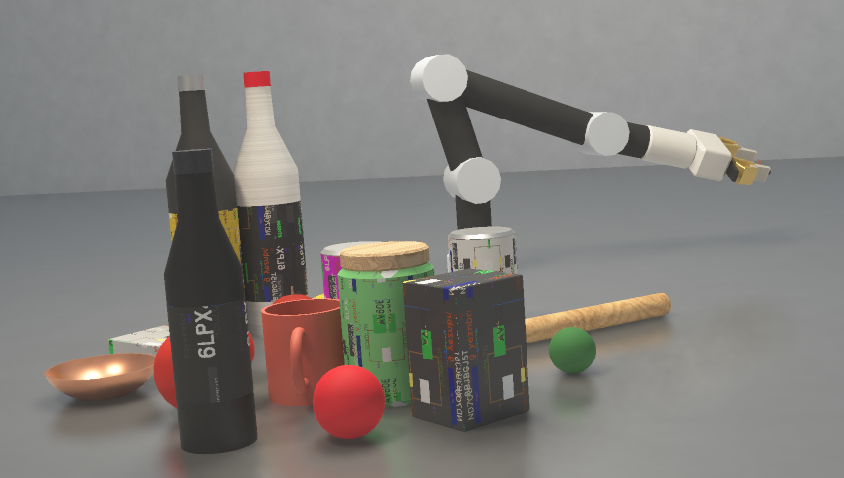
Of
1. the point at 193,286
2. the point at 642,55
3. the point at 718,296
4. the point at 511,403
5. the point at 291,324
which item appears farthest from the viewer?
the point at 642,55

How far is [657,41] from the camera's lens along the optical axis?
332.3cm

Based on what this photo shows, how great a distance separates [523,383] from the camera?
887 mm

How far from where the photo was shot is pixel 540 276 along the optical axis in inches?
60.22

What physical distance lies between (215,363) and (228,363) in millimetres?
10

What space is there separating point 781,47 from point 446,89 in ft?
6.716

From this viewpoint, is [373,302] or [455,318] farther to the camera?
[373,302]

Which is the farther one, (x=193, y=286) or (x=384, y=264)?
(x=384, y=264)

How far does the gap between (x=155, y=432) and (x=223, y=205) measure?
1.194 ft

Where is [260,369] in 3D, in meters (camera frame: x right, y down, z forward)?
(-0.162, 0.131, 1.096)

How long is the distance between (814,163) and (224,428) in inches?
101.05

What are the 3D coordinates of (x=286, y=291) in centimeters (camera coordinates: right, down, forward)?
(-15.6, 6.0, 125.2)

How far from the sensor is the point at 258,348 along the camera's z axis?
1196mm

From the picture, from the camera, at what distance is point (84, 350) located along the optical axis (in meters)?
1.247

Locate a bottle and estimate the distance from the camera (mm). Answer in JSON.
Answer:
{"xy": [267, 207], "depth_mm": 1236}

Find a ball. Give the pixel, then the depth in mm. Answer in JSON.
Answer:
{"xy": [348, 402], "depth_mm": 824}

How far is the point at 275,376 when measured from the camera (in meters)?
0.961

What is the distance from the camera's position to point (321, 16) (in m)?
3.599

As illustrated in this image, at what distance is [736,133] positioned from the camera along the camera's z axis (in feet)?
10.827
